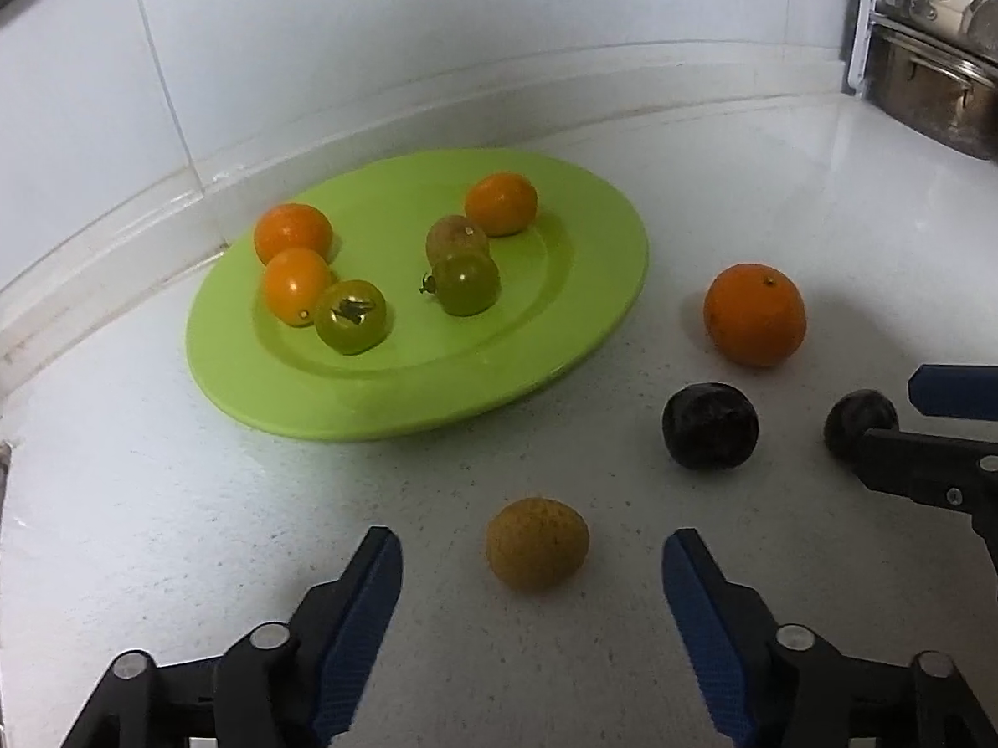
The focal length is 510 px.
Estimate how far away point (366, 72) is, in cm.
26.5
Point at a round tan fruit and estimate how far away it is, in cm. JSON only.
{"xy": [539, 543], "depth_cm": 12.6}
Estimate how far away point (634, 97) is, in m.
0.366
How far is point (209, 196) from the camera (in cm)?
25.1
